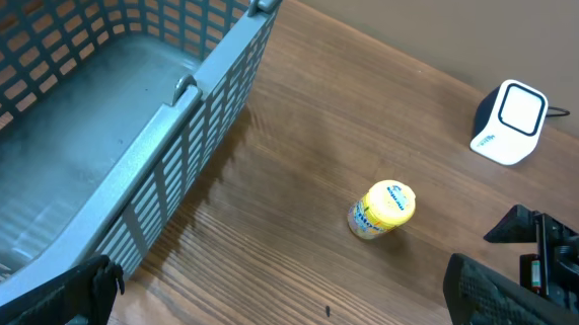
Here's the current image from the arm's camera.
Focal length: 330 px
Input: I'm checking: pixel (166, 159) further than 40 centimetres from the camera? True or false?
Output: False.
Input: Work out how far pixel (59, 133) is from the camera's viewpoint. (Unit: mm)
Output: About 417 millimetres.
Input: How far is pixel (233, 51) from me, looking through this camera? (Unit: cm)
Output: About 21.7 centimetres.
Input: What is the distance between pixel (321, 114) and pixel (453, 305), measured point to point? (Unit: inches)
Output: About 19.2 inches.
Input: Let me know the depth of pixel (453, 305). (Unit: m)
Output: About 0.093 metres.
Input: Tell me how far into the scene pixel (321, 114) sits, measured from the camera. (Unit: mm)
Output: About 565 millimetres.
